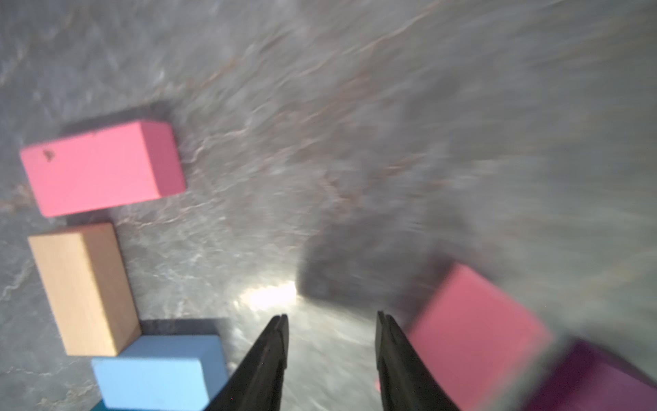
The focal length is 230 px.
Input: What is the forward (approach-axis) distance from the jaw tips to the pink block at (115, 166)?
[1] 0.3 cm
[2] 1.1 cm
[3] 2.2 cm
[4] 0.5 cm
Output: 3
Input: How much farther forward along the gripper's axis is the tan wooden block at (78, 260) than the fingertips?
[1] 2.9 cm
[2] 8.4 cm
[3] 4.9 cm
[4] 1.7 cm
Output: 4
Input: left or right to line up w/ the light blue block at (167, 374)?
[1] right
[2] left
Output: 2
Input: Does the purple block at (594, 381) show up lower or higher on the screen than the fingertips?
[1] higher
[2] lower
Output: 2
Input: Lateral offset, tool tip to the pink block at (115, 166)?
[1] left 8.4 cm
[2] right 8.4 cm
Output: 1
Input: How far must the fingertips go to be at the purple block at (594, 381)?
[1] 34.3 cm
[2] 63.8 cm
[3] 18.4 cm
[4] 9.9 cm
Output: 4
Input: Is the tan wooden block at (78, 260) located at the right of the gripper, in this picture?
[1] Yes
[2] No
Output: 2
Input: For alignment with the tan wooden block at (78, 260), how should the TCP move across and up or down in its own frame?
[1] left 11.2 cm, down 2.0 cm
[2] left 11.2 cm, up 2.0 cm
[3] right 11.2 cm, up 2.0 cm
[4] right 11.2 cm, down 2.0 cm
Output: 2
